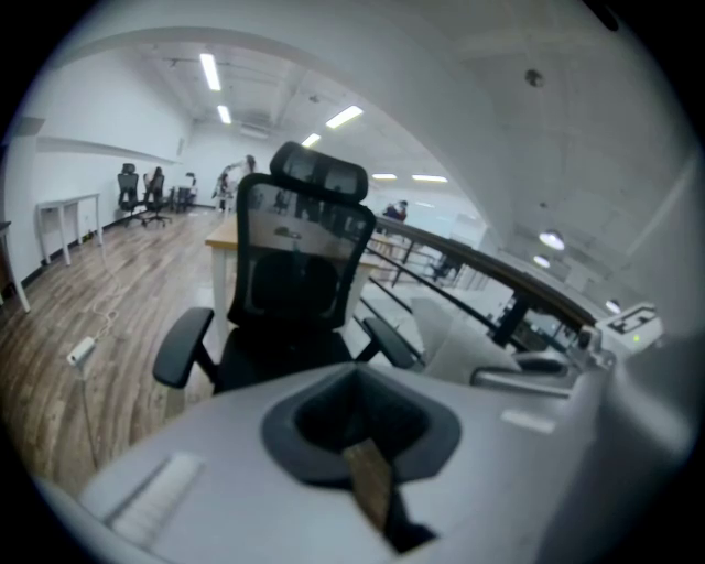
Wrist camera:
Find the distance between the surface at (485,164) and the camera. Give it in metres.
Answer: 1.550 metres
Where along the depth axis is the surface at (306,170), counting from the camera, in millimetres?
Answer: 503 millimetres
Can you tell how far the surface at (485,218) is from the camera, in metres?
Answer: 3.413 metres
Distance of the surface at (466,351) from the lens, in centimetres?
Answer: 12.6 centimetres
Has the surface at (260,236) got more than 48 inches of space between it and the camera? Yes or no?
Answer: No
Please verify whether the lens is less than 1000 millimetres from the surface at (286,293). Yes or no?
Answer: Yes
